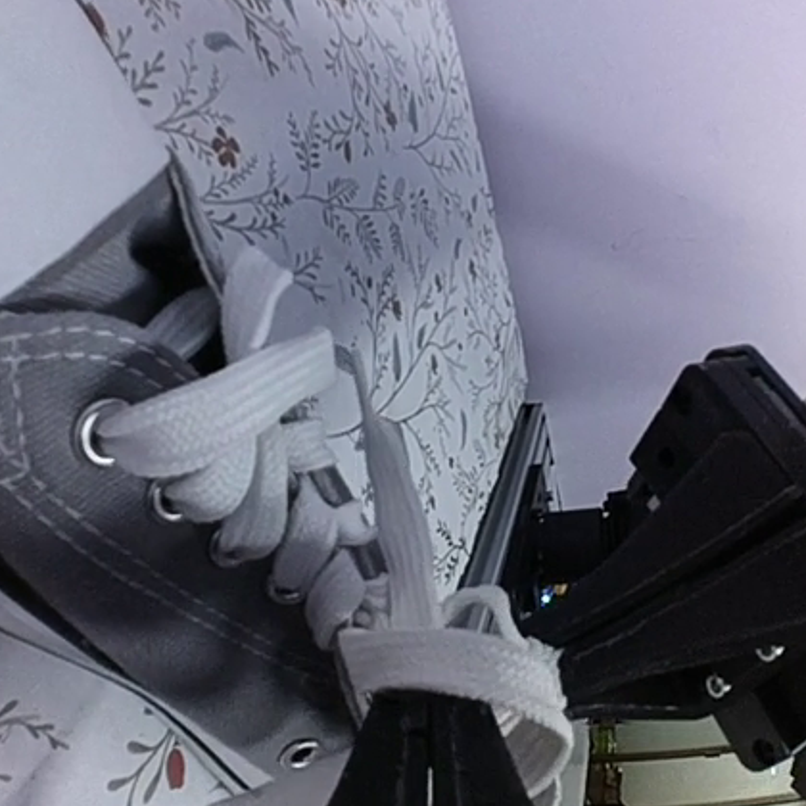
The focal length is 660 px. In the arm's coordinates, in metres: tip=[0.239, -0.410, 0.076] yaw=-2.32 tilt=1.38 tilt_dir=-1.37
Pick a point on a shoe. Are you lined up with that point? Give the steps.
Shoe: pixel (73, 438)
Where the gripper would land if lowered straight down: (430, 684)
Error right in the picture ≈ -0.050 m
Error up in the picture ≈ 0.027 m
Picture right, in the arm's axes = (cos(yaw), sin(yaw)) = (cos(-2.32), sin(-2.32)) = (-0.681, -0.732)
Picture up, in the arm's axes = (-sin(yaw), cos(yaw)) = (0.732, -0.681)
Move = error right × picture right + error up × picture up = -0.050 × (-0.681, -0.732) + 0.027 × (0.732, -0.681) = (0.054, 0.018) m
Target = tip + move = (0.239, -0.410) + (0.054, 0.018) = (0.293, -0.392) m
Length of the move = √(0.054² + 0.018²) = 0.057 m
Lined up (within 0.02 m)? 0.057 ≥ 0.02, so no
